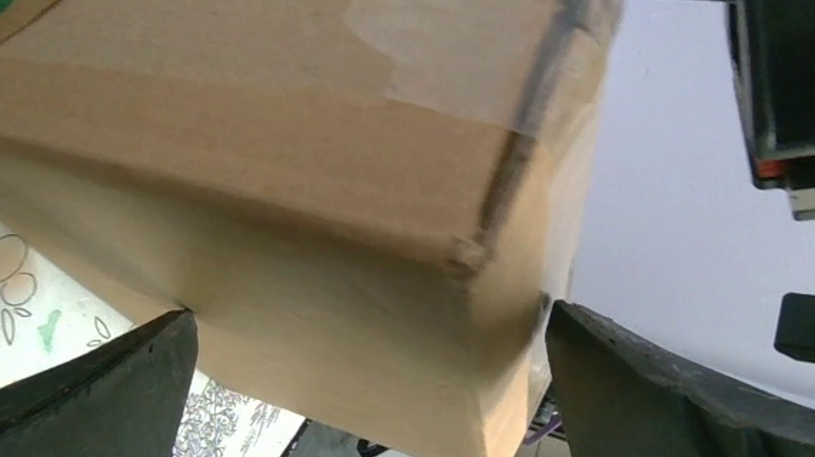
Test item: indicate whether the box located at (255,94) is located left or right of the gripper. left
